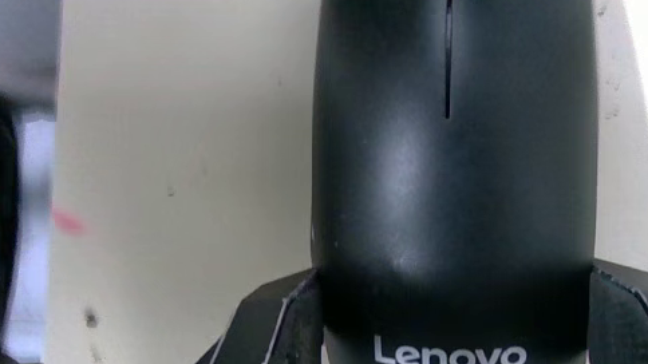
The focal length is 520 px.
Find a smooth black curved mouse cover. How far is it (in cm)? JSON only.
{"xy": [455, 175], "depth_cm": 8.3}
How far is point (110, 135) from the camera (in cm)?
13.6
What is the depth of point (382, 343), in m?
0.088
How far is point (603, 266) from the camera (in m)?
0.091
